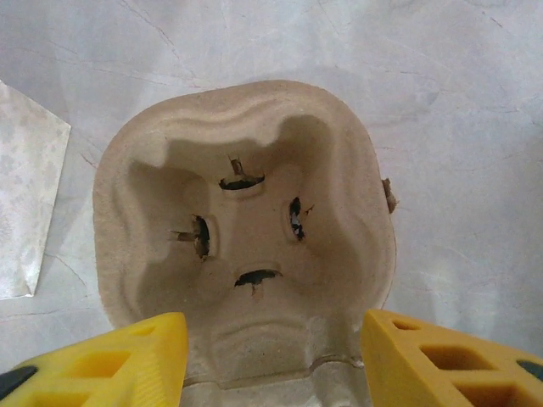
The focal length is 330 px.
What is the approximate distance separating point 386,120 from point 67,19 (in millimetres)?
235

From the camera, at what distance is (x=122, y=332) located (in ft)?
0.253

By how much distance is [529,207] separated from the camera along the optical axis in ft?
0.637

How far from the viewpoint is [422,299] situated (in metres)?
0.187

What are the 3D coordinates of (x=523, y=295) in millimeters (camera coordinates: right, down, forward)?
(143, 51, 184)

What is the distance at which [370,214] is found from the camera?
121 millimetres

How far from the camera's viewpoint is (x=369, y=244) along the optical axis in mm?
119

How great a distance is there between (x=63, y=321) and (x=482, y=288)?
242mm

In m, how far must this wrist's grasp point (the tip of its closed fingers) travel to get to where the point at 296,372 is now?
0.029

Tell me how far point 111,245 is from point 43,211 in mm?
111

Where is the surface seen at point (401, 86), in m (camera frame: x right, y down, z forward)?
(0.087, -0.077, 0.214)

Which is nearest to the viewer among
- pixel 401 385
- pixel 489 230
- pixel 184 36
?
pixel 401 385

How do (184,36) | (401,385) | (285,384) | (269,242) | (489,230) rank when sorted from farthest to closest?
(184,36) → (489,230) → (269,242) → (285,384) → (401,385)

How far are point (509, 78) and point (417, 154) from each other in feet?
0.264

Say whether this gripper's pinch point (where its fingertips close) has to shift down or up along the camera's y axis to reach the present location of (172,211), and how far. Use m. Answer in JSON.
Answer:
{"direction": "up", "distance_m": 0.032}

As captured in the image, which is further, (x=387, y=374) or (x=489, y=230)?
(x=489, y=230)

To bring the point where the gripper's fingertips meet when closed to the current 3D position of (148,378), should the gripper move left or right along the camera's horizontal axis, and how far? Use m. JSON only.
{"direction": "left", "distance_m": 0.025}

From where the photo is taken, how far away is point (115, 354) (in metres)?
0.070

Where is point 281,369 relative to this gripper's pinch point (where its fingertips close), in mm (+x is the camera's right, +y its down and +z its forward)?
(3, 20, 18)

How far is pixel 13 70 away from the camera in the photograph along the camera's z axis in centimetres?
23.1

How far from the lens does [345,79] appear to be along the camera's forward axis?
21.7 cm

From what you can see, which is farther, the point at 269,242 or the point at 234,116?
the point at 269,242

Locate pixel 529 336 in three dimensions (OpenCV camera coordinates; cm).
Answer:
(14.3, 7.2, 18.0)

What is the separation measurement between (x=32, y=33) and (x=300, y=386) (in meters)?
0.285

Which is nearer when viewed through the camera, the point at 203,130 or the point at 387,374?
the point at 387,374

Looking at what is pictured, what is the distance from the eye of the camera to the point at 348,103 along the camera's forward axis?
0.213 meters

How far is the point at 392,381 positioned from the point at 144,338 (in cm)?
5.5
